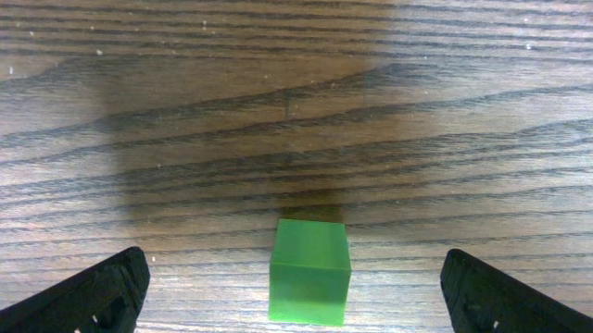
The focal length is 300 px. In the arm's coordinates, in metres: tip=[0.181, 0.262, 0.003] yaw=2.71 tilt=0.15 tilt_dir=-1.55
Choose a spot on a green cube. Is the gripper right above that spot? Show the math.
Green cube: at (310, 271)
Spot straight below the gripper: (296, 262)
Error right in the image ~ 0.005 m
Error up in the image ~ 0.000 m
Image right, in the arm's axes = (cos(yaw), sin(yaw)) = (cos(2.71), sin(2.71)) = (-0.908, 0.418)
Image up, in the arm's axes = (-sin(yaw), cos(yaw)) = (-0.418, -0.908)
Move = error right * image right + error up * image up = 0.005 * (-0.908, 0.418) + 0.000 * (-0.418, -0.908) = (-0.005, 0.002) m
Goal = tip + move = (0.181, 0.262) + (-0.005, 0.002) = (0.176, 0.264) m
Length of the move = sqrt((-0.005)**2 + 0.002**2) = 0.005 m
Lined up (within 0.02 m)? 0.005 < 0.02, so yes
